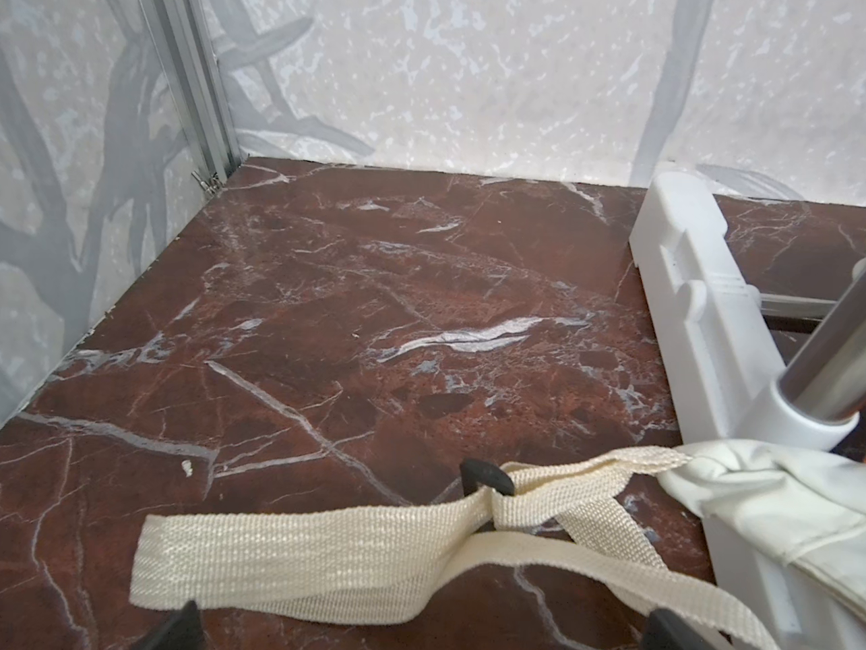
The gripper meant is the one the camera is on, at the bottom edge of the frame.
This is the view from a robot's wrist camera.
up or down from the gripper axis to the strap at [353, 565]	down
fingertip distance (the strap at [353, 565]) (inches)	3.1
